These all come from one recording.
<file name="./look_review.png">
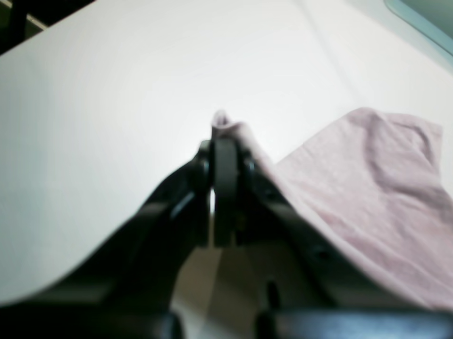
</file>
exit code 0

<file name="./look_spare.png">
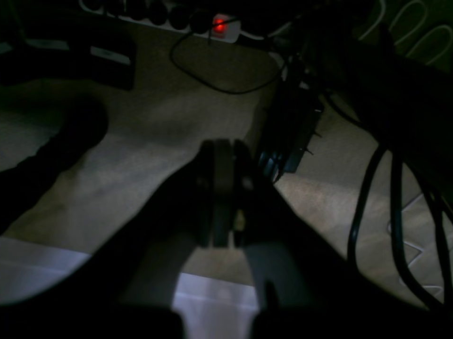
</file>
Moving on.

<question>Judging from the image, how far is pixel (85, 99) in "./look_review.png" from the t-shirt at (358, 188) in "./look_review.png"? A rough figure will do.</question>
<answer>Approximately 30 centimetres.</answer>
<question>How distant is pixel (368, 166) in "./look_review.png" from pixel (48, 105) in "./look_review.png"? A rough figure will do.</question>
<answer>Close to 35 centimetres.</answer>
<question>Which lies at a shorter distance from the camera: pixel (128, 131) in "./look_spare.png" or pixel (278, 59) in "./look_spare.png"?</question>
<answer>That's pixel (278, 59) in "./look_spare.png".</answer>
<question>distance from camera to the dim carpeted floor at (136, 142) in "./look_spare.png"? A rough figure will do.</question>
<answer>Maybe 78 centimetres.</answer>
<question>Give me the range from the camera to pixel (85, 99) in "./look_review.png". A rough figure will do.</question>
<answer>Depth: 25 centimetres.</answer>
